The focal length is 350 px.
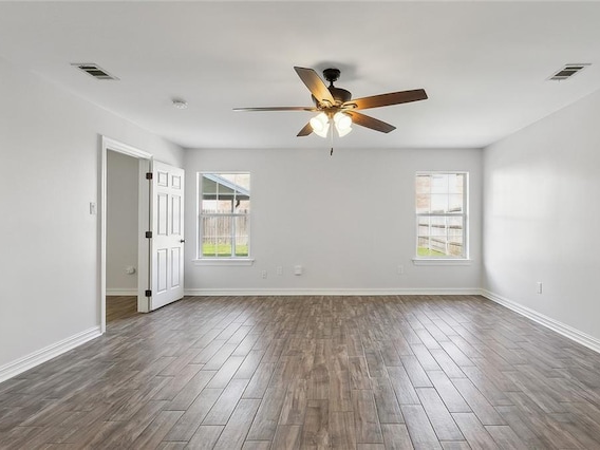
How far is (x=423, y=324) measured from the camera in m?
4.20

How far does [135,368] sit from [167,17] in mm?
2682

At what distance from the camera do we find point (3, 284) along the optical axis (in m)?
2.80

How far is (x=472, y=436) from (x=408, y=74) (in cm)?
271

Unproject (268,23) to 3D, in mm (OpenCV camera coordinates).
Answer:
(-200, -1303, 2290)

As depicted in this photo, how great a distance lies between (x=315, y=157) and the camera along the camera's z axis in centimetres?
614

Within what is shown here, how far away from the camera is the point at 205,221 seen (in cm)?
632

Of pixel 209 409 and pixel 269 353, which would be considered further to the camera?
pixel 269 353

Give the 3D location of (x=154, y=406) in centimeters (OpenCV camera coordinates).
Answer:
(-95, 119, 234)

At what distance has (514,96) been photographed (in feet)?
11.7

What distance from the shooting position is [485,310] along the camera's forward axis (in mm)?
4948

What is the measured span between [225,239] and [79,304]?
2833mm

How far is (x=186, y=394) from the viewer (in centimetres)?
250

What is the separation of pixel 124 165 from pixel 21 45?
12.4ft

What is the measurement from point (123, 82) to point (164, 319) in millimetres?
2837

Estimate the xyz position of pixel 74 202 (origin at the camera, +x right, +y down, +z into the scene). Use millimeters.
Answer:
(-2270, -229, 3607)

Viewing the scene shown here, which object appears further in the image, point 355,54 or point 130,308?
point 130,308

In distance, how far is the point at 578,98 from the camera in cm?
363

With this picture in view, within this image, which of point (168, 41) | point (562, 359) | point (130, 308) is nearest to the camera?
point (168, 41)

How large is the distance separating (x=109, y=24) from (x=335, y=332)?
339 centimetres

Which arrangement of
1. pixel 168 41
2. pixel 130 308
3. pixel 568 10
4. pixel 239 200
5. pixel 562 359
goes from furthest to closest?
pixel 239 200
pixel 130 308
pixel 562 359
pixel 168 41
pixel 568 10

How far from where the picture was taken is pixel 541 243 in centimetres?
435

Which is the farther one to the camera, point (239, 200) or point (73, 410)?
point (239, 200)
